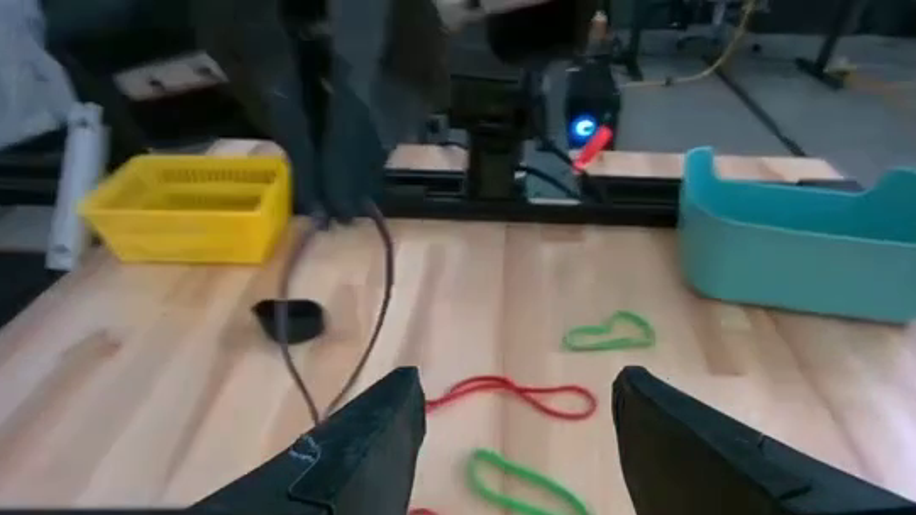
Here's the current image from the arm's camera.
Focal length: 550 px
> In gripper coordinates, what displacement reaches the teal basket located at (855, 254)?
Right 25.4 centimeters, down 4.6 centimeters and forward 27.0 centimeters.
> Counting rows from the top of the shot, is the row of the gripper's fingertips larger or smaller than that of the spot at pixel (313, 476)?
Smaller.
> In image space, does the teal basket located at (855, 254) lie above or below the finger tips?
Above.
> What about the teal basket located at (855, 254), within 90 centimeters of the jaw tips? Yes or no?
Yes.
